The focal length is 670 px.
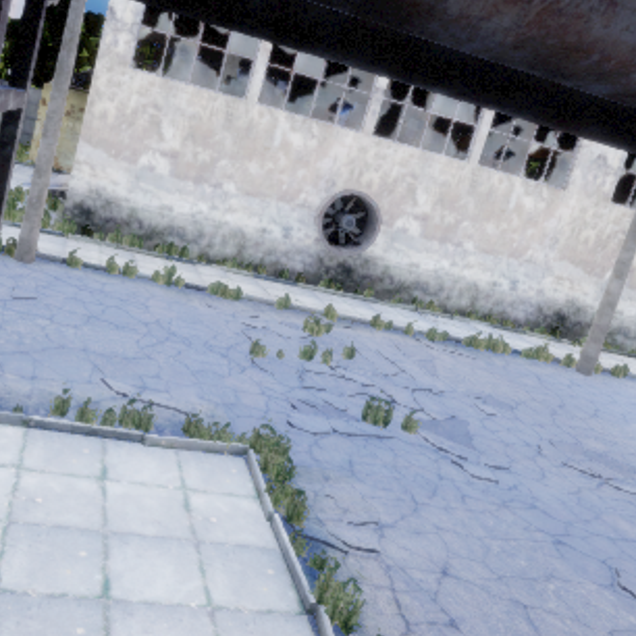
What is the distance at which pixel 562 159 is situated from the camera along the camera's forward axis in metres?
30.4

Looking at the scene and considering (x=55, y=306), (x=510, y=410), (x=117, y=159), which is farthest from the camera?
(x=117, y=159)

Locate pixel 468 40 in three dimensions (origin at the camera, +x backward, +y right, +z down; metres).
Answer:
(-1.91, 0.43, -0.81)

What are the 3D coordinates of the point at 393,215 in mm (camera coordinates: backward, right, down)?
(-23157, 2518, -3645)

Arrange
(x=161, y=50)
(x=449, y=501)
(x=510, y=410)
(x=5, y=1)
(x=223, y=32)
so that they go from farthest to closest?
(x=161, y=50) > (x=223, y=32) > (x=510, y=410) > (x=449, y=501) > (x=5, y=1)

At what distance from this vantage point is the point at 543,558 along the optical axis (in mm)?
9754

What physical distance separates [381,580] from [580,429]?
31.6 ft

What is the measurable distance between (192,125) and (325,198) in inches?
199

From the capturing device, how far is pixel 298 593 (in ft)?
23.8

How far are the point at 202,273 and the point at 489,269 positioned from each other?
10.9 metres

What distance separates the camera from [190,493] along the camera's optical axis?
8.35 meters

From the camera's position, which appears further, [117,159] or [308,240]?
[308,240]

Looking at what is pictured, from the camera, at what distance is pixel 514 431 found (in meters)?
14.5

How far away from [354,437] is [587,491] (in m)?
4.24

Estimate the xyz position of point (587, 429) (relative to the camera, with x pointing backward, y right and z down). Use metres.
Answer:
(-16.27, 5.97, 2.40)

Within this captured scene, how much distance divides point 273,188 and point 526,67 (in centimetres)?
1988

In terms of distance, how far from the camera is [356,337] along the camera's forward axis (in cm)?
1803

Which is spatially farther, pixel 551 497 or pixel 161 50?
pixel 161 50

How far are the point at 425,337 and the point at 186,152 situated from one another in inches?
363

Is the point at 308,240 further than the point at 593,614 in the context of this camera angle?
Yes

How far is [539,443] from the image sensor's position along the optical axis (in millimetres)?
14076

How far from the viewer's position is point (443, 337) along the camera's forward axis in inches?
806

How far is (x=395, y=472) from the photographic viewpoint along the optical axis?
10.8m
